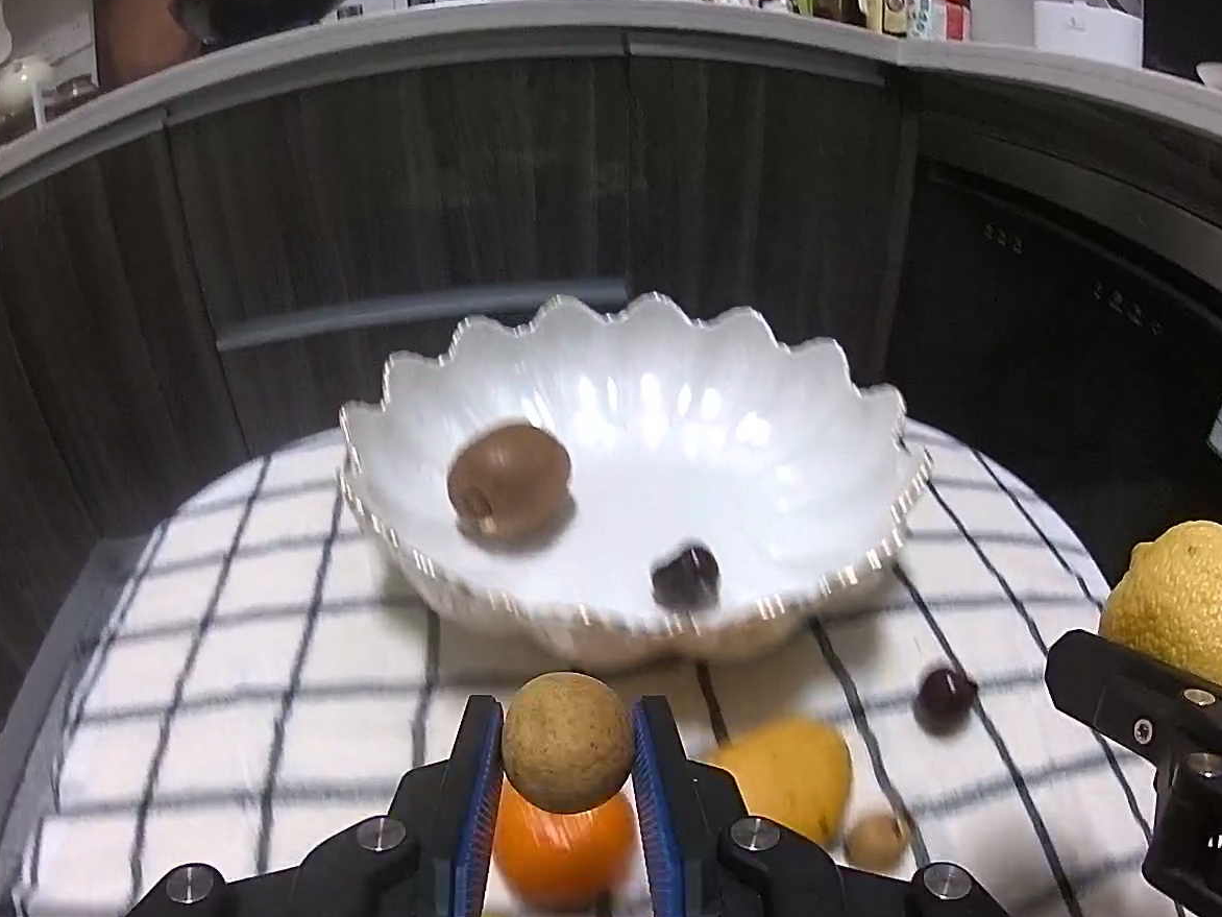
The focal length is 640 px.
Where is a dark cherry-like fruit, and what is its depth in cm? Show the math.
Pixel: (686, 576)
Endpoints: (652, 584), (719, 573)
Span in pixels = √((719 − 652)² + (584 − 573)²) = 68 px
Real span ≈ 2.9 cm
Depth = focal length × real span ÷ span in pixels = 640 × 2.9 ÷ 68 = 27.3 cm
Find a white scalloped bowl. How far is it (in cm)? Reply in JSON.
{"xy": [783, 428], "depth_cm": 36.4}
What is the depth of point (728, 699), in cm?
25.6
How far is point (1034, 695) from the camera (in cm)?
23.9
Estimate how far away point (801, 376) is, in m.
0.361
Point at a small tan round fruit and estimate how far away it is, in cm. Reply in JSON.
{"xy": [566, 741], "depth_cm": 10.7}
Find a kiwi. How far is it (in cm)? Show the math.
Pixel: (509, 482)
Endpoints: (455, 511), (568, 455)
Span in pixels = √((568 − 455)² + (511 − 455)²) = 126 px
Real span ≈ 6.2 cm
Depth = focal length × real span ÷ span in pixels = 640 × 6.2 ÷ 126 = 31.5 cm
